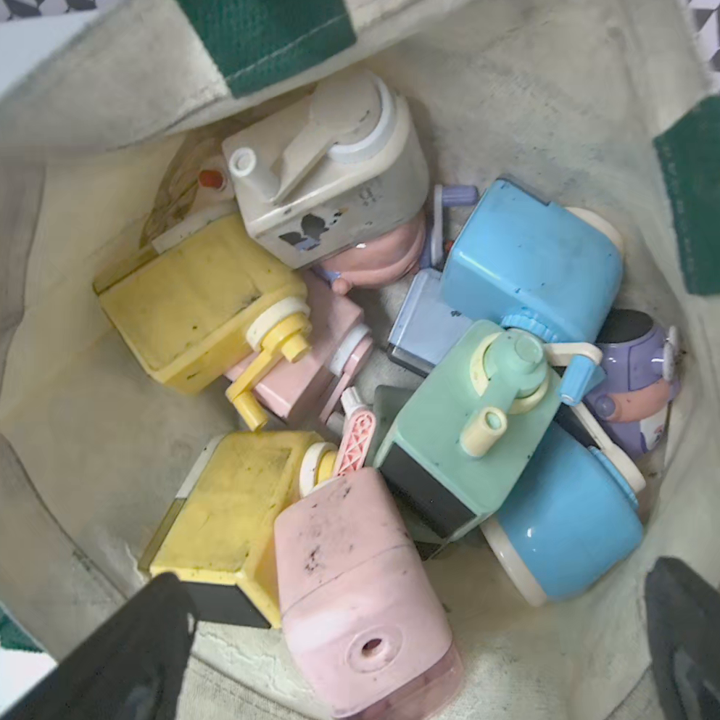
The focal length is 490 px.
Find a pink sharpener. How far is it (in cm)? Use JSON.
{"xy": [363, 602], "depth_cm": 18.3}
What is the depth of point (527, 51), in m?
0.184
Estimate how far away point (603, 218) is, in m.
0.255
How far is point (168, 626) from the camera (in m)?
0.086
